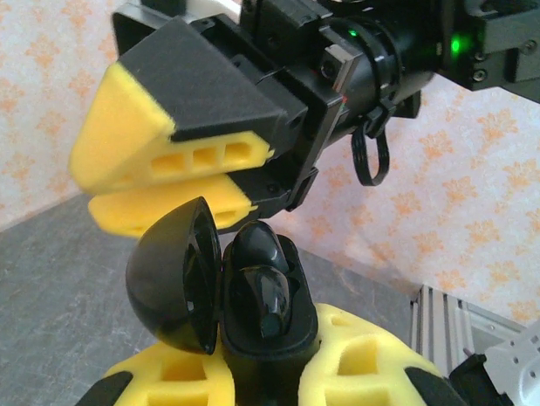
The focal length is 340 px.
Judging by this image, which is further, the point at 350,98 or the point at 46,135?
the point at 46,135

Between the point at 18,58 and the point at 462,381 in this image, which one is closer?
the point at 462,381

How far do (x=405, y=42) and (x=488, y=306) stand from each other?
0.70m

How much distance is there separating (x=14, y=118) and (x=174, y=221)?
63.6 centimetres

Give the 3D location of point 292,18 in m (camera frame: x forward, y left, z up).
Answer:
(0.119, -0.008, 0.064)

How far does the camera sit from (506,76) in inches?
6.62

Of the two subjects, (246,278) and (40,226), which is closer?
(246,278)

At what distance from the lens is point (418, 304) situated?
2.228 feet

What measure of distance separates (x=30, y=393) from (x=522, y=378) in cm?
53.5

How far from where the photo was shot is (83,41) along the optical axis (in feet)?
2.03

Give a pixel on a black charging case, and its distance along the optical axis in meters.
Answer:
[269, 340], 0.067 meters

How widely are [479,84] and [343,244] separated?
0.61 meters

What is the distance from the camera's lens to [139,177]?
109 millimetres

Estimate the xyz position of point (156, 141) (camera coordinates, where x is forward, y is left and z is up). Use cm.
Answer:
(9.7, 3.2, 1.8)

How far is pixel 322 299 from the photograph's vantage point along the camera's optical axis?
623 millimetres

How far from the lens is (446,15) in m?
0.18

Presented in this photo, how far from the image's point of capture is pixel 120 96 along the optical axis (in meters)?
0.10

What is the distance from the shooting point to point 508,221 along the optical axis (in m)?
0.61
